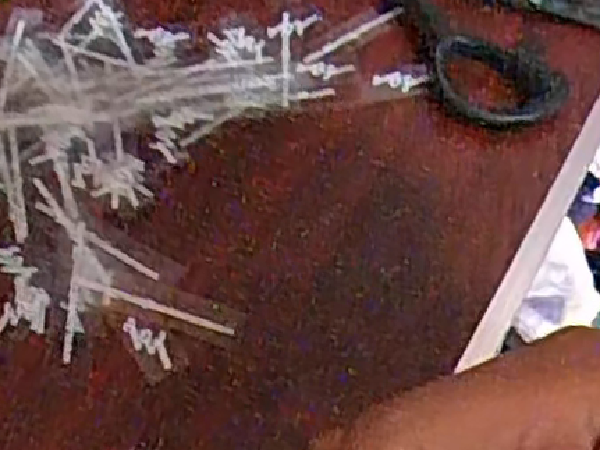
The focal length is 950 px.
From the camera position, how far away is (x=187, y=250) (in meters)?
0.34

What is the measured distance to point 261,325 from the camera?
0.32m

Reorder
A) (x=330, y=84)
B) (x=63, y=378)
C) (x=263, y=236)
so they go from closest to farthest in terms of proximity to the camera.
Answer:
(x=63, y=378) → (x=263, y=236) → (x=330, y=84)

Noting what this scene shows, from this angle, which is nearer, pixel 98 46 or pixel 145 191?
pixel 145 191

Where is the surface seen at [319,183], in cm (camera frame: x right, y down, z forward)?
(0.7, -1.6, 35.9)

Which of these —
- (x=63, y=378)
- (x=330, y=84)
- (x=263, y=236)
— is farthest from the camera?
(x=330, y=84)

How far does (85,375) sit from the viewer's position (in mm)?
306

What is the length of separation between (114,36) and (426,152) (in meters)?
0.14

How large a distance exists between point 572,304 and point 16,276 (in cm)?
77.9

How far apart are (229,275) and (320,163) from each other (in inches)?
2.48

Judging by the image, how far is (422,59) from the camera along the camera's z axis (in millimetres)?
392

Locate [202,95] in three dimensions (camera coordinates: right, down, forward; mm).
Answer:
(-39, -51, 378)

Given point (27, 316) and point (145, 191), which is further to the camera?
point (145, 191)

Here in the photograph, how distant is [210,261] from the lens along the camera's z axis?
33.3 centimetres

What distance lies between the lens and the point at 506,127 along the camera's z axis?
36.2 cm

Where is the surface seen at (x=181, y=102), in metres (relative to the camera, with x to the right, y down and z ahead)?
(-0.047, -0.048, 0.376)

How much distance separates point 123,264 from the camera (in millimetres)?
333

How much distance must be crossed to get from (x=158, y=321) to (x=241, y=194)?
62 mm

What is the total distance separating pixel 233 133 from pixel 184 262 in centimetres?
6.2

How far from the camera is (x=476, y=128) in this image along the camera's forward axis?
1.186 feet

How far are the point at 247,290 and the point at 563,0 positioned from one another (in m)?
0.18

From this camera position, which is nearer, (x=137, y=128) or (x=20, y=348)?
(x=20, y=348)

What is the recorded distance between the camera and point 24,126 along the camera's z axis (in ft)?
1.21
